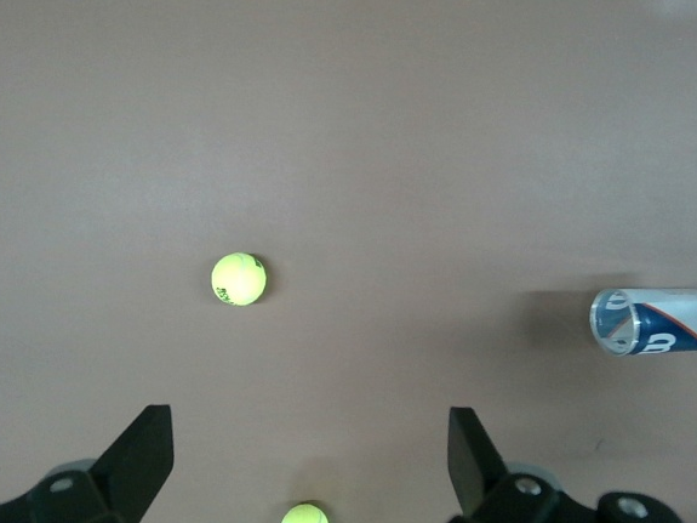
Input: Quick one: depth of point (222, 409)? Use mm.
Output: 653 mm.
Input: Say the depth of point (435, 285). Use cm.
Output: Depth: 64 cm.
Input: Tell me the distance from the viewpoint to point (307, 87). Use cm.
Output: It's roughly 62 cm from the lens.
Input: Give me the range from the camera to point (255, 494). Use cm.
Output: 66 cm.
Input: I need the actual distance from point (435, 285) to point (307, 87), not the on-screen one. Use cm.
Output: Around 31 cm, point to point.
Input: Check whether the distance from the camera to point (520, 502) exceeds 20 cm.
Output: No
